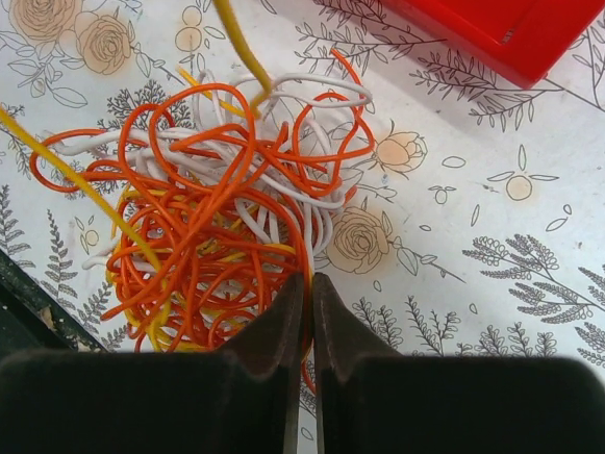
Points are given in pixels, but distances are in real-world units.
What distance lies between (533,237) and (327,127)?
0.090 meters

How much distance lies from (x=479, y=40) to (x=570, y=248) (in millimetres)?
82

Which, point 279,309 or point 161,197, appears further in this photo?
point 161,197

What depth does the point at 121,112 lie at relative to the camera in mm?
191

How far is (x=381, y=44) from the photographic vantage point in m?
0.162

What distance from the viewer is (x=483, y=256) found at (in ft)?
0.505

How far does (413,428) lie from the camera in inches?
1.18

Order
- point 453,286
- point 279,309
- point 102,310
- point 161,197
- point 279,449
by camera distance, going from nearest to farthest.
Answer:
point 279,449 → point 279,309 → point 161,197 → point 453,286 → point 102,310

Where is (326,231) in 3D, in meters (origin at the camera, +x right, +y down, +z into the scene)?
(0.009, 0.002, 0.159)

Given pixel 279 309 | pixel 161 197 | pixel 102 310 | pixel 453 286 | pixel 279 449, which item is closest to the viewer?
pixel 279 449

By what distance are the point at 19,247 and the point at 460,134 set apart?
213 millimetres

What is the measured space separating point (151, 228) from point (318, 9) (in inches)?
4.33

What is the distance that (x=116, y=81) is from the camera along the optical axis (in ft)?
0.626

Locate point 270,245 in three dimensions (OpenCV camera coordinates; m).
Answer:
(-0.011, 0.006, 0.139)

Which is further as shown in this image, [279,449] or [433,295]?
[433,295]

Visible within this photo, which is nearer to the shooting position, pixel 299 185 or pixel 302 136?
pixel 299 185

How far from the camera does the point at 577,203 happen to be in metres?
0.146

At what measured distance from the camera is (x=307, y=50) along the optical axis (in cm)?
16.9

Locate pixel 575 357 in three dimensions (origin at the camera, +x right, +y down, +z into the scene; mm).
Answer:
(101, 48, 147)

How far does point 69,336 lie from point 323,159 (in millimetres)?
174

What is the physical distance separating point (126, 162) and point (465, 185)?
0.122 meters

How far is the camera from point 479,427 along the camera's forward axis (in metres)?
0.030

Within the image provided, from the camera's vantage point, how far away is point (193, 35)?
0.181 meters
